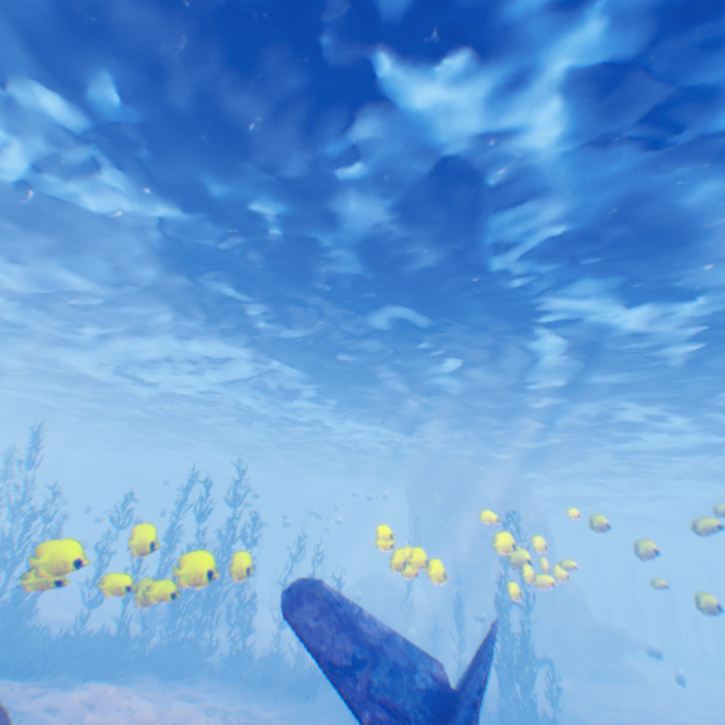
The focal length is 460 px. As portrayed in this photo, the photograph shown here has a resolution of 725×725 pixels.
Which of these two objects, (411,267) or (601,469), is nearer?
(411,267)

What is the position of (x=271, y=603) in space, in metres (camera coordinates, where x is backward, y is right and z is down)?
(-41.93, -7.99, 20.94)

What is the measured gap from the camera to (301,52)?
779 centimetres

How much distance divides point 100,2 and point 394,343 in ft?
45.0

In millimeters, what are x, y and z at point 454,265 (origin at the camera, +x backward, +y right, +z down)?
(-13209, 2663, -2831)

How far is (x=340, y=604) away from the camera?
6881 millimetres

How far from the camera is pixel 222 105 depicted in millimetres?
9012

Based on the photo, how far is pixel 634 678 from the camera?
30.4m

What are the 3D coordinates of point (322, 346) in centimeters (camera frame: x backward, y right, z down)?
(-1975, -174, -74)

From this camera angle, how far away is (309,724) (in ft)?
52.6

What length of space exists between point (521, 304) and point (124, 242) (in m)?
12.7

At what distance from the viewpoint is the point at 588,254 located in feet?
39.5

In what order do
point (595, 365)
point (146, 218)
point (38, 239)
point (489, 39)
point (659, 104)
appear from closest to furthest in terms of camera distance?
point (489, 39) → point (659, 104) → point (146, 218) → point (38, 239) → point (595, 365)

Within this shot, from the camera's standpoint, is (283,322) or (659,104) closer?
(659,104)

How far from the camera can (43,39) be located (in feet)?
26.5

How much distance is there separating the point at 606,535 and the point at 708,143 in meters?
80.0

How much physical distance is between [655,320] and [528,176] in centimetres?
793

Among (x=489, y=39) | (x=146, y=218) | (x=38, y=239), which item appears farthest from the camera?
(x=38, y=239)

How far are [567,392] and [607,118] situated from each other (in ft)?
49.1

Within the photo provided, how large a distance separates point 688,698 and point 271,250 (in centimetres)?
3418

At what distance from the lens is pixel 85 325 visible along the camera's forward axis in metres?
20.7

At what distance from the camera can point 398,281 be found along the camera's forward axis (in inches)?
564

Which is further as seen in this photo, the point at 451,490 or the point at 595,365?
the point at 451,490
